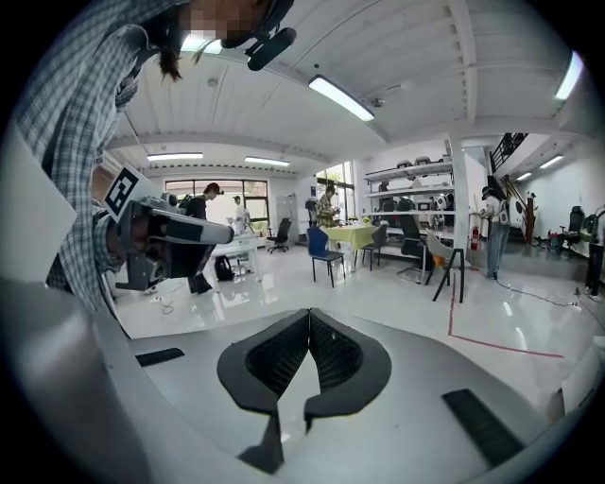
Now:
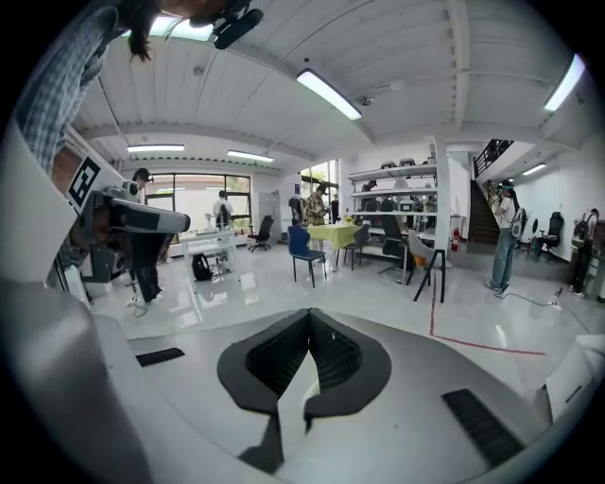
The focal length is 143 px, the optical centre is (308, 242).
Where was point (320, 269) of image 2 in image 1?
[339, 270]
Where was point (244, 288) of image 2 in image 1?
[264, 288]
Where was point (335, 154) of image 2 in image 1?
[349, 156]
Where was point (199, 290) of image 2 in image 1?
[222, 290]
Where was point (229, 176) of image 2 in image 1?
[246, 181]
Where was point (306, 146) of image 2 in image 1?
[321, 148]
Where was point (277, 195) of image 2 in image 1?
[294, 197]
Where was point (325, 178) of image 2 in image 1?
[341, 179]
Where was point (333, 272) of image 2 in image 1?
[351, 273]
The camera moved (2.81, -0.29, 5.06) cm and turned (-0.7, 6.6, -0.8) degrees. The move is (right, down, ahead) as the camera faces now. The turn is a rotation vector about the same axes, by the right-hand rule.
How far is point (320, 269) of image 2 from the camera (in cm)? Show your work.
Match in image 1: (339, 270)
Lens distortion: small
Corrected for the turn = (339, 270) rotated by (0.7, -6.6, 0.8) degrees = (322, 268)
Shift in x = 322 - 320 = 2 px, too small to triangulate
Estimated depth: about 250.0 cm
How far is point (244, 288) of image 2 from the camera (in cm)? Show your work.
Match in image 1: (264, 288)
Lens distortion: small
Corrected for the turn = (264, 288) rotated by (0.7, -6.6, 0.8) degrees = (245, 287)
Shift in x = 245 - 244 = 1 px, too small to triangulate
Estimated depth: about 185.2 cm
